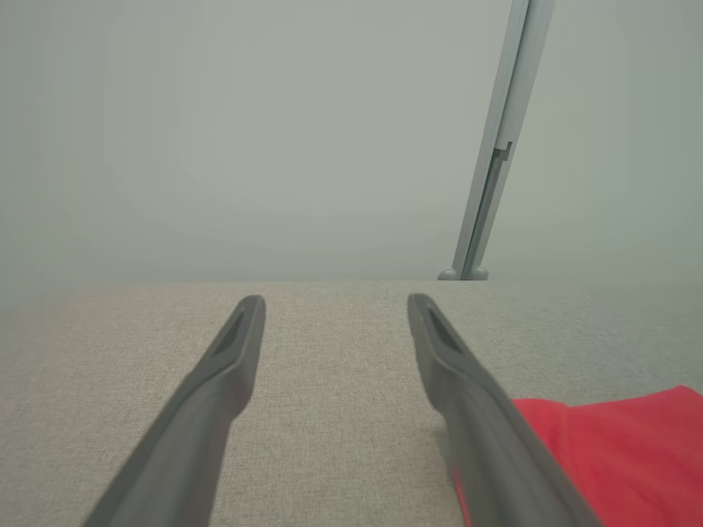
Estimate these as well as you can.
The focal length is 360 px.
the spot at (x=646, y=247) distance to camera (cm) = 82.7
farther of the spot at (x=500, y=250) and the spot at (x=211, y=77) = spot at (x=500, y=250)
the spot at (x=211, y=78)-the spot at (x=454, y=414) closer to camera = spot at (x=454, y=414)
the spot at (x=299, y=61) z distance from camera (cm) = 56.3
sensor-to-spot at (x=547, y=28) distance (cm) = 60.8
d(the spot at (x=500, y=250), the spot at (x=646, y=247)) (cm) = 36.2
